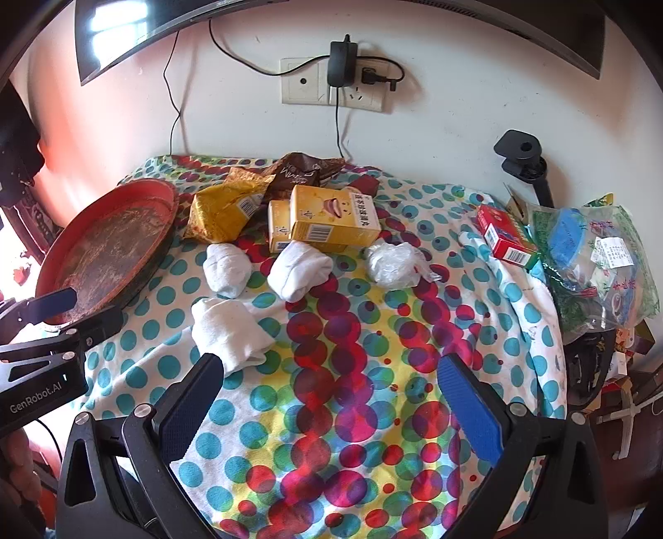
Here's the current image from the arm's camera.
<question>Is point column 389, row 311 or is point column 291, row 141 the farther one from the camera? Answer in a sentence.</question>
<answer>My answer is point column 291, row 141.</answer>
<question>Looking at this photo, what's the depth of point column 344, row 365 in m? Tell me briefly.</question>
<answer>Close to 0.212m.</answer>
<question>Tell me the distance between the camera and point column 405, row 190. Give it in m. Answer in a sentence.</question>
<answer>The depth is 0.378m.</answer>
